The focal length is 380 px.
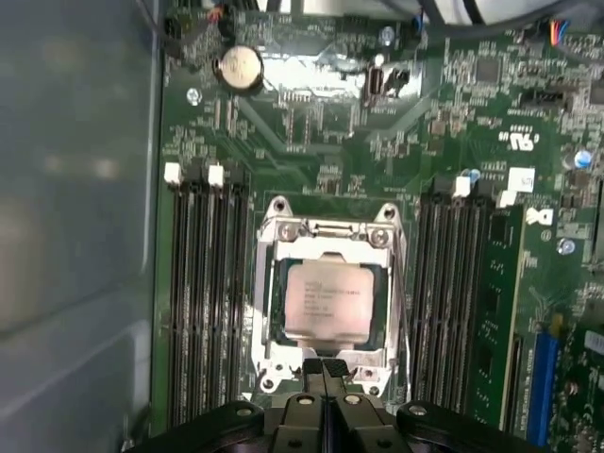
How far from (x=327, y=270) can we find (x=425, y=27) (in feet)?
0.437

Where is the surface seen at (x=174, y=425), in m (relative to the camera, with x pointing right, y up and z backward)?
(-0.068, -0.104, -0.200)

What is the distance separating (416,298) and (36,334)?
16.4 cm

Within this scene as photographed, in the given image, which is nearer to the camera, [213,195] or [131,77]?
[131,77]

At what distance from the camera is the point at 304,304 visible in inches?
7.49

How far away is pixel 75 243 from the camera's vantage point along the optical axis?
13.2cm

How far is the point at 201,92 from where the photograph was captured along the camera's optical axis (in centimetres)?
19.2

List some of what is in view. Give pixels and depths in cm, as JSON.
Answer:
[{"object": "cpu", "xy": [326, 300], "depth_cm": 19.0}]

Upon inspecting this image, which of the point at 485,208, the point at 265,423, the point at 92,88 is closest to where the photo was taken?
the point at 265,423

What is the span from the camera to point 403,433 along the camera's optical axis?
0.358 feet

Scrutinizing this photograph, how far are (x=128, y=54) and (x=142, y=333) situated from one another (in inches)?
5.33

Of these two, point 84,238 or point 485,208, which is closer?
point 84,238

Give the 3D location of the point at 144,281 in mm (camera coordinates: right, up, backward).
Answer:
(-79, -25, -190)

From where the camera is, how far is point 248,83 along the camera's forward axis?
185 millimetres

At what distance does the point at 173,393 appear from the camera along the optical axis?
201 millimetres

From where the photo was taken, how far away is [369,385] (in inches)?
7.81

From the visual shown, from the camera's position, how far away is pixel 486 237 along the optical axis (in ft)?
0.619

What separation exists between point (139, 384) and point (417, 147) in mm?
193
